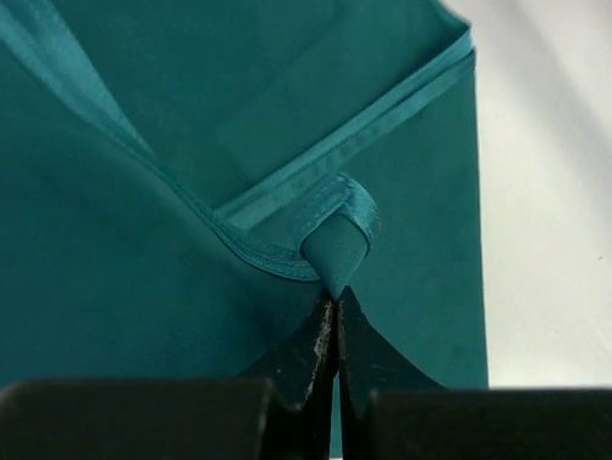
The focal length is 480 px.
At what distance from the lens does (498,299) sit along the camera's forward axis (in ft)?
0.89

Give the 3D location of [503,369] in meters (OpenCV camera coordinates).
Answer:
(0.112, 0.079, 0.261)

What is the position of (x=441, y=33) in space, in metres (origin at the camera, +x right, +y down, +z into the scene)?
(0.088, -0.127, 0.303)

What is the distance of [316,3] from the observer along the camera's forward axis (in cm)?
25.6

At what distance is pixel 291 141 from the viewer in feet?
0.75

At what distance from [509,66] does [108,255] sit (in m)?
0.30

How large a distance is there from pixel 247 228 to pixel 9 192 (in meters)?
0.08

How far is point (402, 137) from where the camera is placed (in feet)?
0.87

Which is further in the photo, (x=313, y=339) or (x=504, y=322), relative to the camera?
(x=504, y=322)

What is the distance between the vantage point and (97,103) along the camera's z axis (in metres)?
0.18

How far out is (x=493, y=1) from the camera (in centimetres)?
34.5

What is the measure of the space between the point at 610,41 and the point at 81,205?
48.5 cm

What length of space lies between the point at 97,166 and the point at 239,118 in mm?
66

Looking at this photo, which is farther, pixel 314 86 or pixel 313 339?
pixel 314 86

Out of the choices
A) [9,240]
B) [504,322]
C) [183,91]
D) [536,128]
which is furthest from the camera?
[536,128]

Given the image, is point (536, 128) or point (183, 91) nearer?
point (183, 91)

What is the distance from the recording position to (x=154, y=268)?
0.578ft

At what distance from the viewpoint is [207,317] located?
177mm

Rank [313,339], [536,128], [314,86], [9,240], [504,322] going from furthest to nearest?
[536,128] → [504,322] → [314,86] → [9,240] → [313,339]

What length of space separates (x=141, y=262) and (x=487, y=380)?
19.0cm

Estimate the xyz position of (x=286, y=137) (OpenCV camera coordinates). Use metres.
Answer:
(-0.009, -0.043, 0.227)

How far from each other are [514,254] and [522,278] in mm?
16

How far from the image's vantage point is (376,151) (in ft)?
0.83
